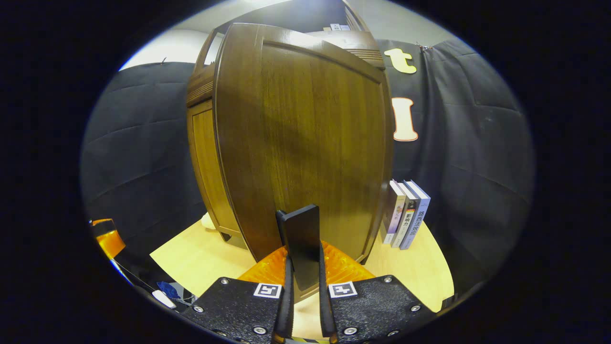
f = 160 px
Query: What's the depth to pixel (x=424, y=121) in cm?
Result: 53.2
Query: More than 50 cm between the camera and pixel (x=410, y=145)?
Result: Yep.
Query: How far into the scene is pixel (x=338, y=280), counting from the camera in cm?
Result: 7.6
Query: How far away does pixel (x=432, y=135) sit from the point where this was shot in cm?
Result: 54.2
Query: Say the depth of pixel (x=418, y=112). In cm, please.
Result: 52.7
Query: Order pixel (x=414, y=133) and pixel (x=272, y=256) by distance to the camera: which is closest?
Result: pixel (x=272, y=256)
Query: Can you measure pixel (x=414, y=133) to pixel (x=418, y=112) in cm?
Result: 12.6
